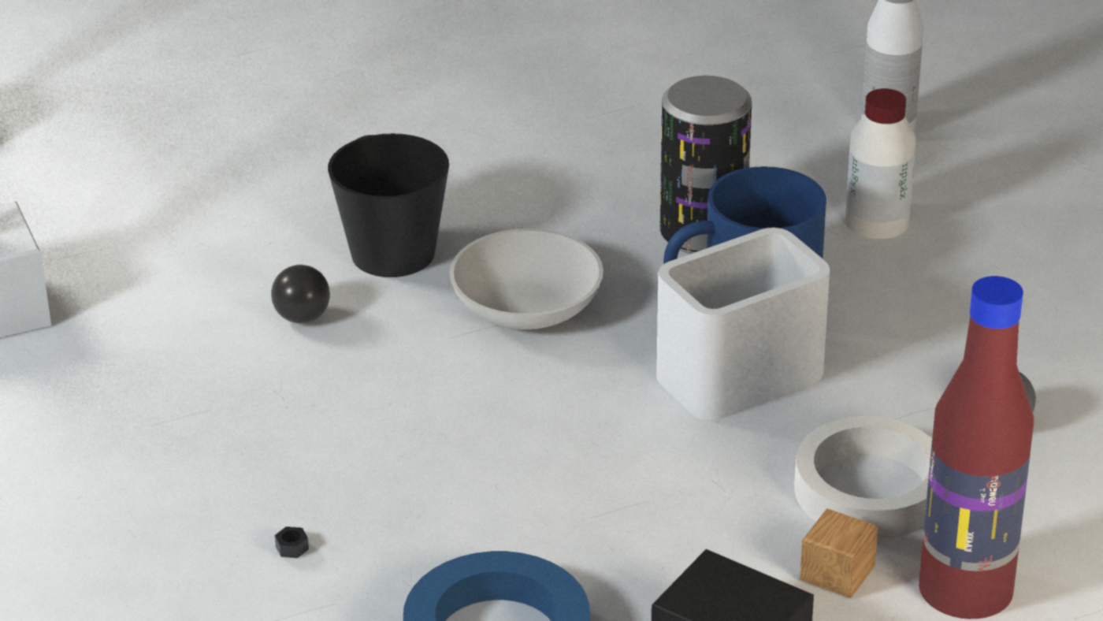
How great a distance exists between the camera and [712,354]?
1.829 m

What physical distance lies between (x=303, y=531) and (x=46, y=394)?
0.253 metres

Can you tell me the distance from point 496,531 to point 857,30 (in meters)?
0.721

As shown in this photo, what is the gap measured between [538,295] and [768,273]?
17.8cm

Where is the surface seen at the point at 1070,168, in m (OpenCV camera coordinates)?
(0.408, -0.112, 2.120)

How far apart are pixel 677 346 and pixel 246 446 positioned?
0.302m

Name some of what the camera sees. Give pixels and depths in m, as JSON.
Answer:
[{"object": "can", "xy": [700, 148], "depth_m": 1.967}, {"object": "bottle", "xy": [978, 464], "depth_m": 1.622}]

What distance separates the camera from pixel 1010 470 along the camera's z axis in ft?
5.343

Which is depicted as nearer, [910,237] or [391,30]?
[910,237]

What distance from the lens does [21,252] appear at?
6.285 ft

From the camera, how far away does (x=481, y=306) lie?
192.1 cm

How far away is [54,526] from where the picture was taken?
1776mm

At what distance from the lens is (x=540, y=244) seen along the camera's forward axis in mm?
2001

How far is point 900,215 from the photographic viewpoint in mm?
2035

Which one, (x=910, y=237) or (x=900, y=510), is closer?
(x=900, y=510)

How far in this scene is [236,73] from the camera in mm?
2251

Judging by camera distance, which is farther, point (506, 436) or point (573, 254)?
point (573, 254)

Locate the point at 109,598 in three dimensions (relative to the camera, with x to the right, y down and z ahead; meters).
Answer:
(-0.281, 0.183, 1.717)
